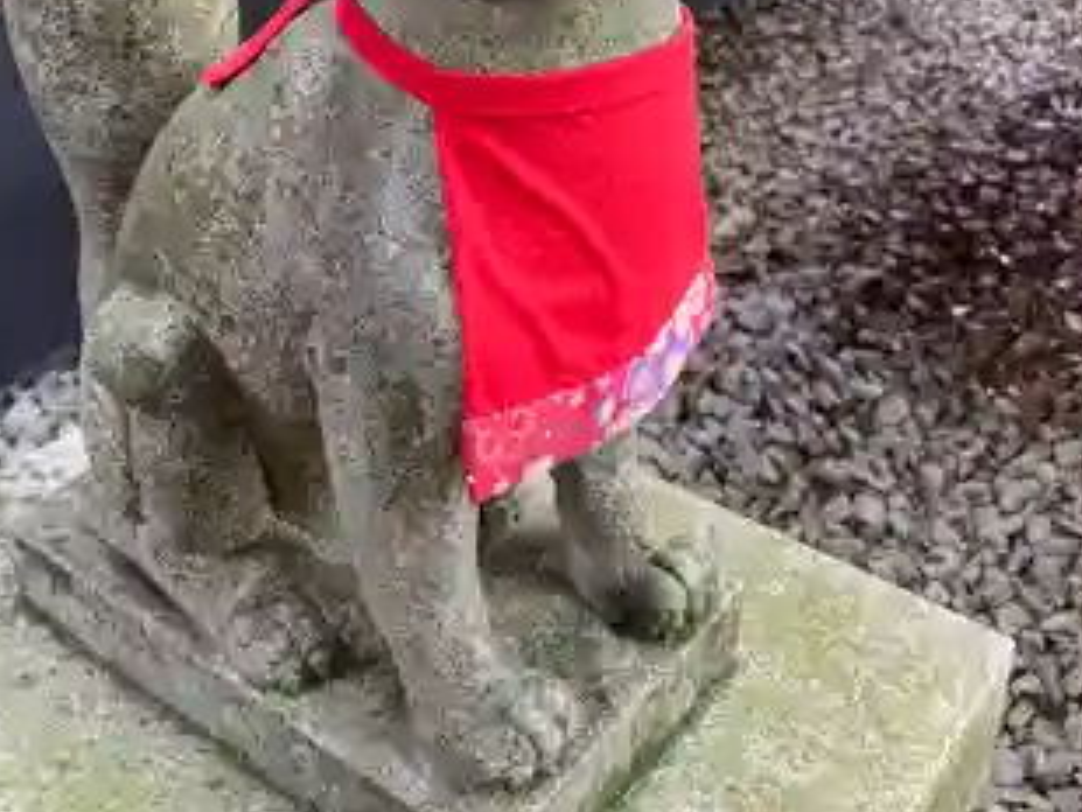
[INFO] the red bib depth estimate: 90.3 cm
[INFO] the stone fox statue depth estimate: 89.3 cm
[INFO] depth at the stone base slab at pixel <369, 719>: 101.8 cm
